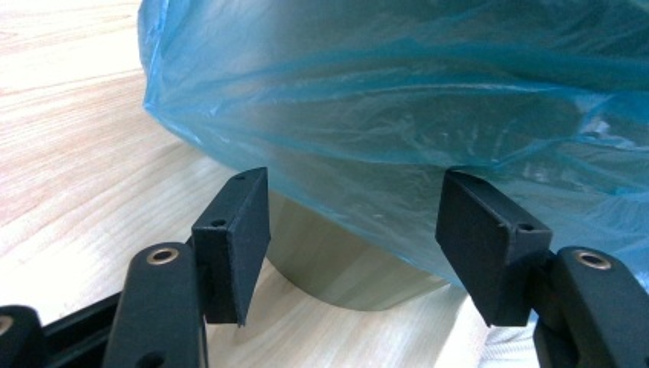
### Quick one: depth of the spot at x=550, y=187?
8.7 centimeters

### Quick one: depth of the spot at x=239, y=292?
7.7 centimeters

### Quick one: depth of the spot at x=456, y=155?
9.1 centimeters

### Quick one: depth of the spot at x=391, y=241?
13.6 centimeters

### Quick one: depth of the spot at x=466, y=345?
22.1 centimeters

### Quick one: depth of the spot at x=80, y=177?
20.0 centimeters

